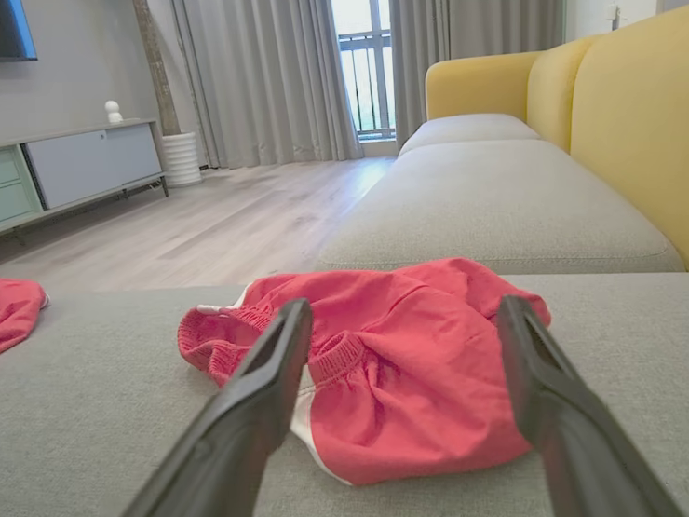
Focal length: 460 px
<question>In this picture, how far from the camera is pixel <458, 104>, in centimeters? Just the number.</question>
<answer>272.2</answer>
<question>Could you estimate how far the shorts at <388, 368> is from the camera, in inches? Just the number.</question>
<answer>11.1</answer>
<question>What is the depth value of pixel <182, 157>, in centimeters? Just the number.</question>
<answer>343.8</answer>
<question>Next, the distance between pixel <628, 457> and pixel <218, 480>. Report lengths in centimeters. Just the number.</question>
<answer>5.9</answer>
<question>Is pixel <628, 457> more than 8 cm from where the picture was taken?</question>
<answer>nope</answer>
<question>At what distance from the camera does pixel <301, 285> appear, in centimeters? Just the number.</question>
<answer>34.8</answer>
